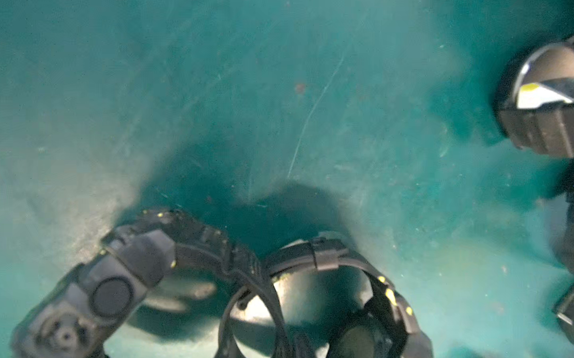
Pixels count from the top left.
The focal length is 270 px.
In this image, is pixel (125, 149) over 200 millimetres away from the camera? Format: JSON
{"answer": false}
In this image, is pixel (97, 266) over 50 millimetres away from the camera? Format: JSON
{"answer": true}
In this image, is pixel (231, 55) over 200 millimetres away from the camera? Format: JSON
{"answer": false}
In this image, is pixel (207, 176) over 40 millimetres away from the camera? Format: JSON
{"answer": true}
